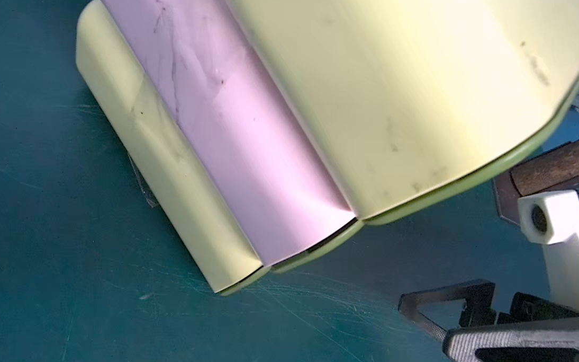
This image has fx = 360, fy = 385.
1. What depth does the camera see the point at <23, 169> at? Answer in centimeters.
22.4 centimeters.
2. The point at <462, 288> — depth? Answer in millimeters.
295 millimeters from the camera.
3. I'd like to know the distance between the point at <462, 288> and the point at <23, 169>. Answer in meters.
About 0.337 meters apart.
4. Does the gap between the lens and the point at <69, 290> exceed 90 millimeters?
yes
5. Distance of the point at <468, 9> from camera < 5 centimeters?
no
